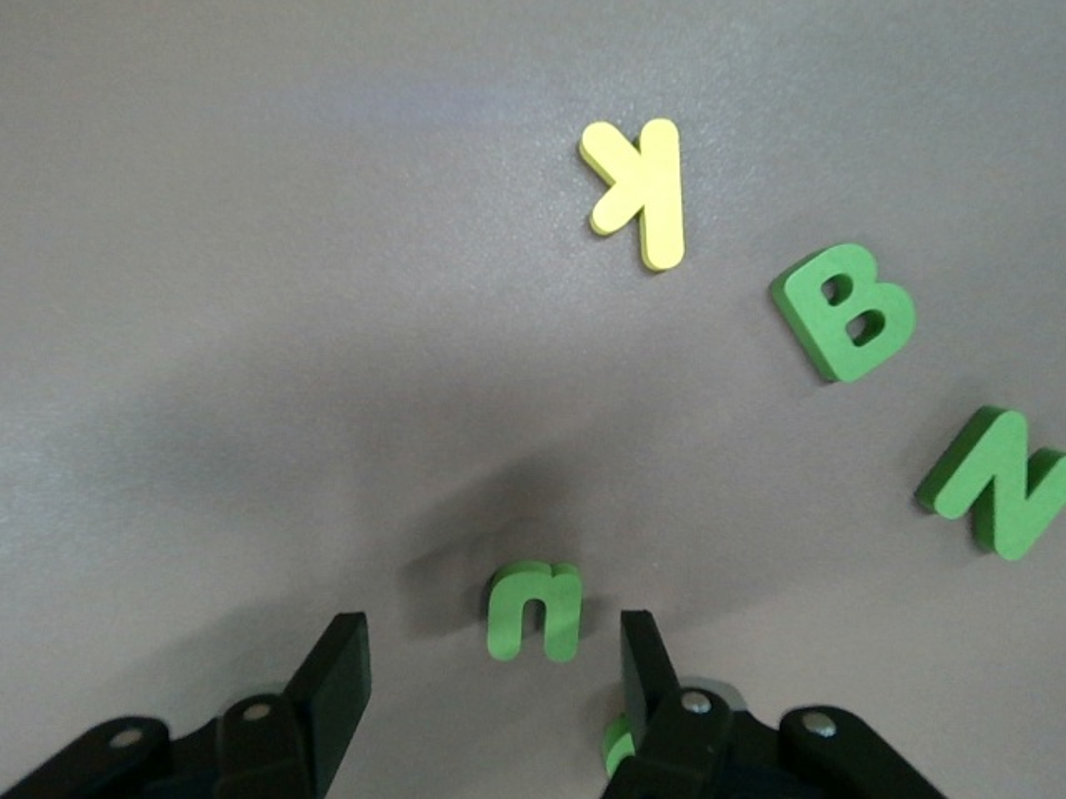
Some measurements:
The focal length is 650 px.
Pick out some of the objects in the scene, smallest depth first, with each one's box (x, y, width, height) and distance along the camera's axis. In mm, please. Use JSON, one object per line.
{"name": "yellow letter K", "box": [580, 118, 105, 153], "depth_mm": 147}
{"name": "green foam piece", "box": [916, 406, 150, 155], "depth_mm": 160}
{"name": "green foam piece", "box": [771, 243, 145, 140], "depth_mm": 160}
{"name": "green foam piece", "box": [488, 561, 95, 102], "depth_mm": 161}

